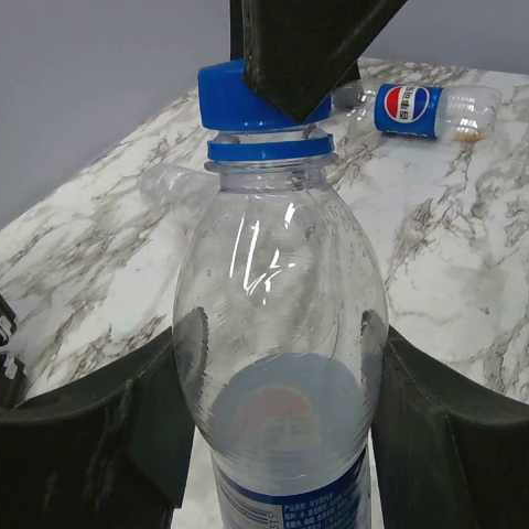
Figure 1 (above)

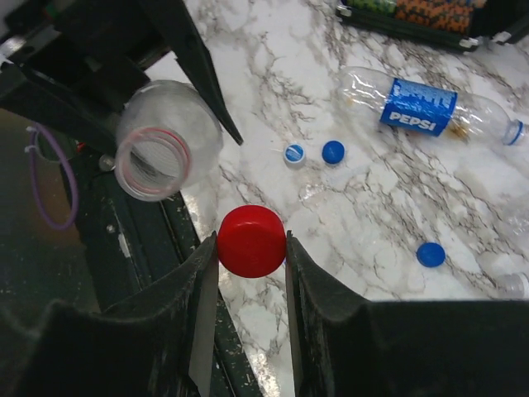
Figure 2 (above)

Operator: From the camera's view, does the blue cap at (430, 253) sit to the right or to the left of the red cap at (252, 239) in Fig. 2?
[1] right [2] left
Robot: 1
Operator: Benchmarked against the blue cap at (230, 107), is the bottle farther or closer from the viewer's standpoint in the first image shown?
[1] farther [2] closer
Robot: 1
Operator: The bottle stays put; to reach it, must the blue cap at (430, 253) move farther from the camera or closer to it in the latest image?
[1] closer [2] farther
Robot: 1
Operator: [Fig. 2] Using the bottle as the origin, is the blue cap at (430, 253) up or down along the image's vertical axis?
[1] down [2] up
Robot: 1
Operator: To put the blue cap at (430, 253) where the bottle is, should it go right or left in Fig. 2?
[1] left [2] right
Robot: 1
